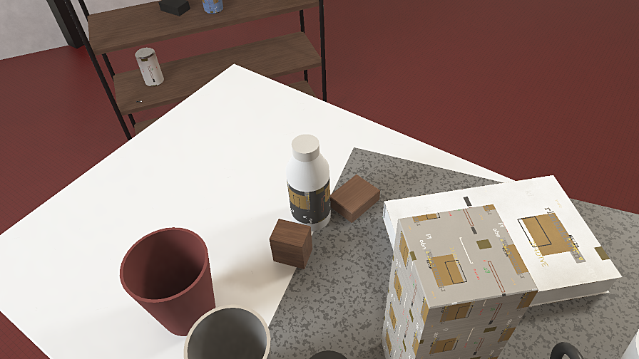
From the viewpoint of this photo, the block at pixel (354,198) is 599 mm away.
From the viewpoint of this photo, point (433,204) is 572 mm away.
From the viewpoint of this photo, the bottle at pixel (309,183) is 528 mm away.
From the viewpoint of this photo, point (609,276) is 499 mm away.
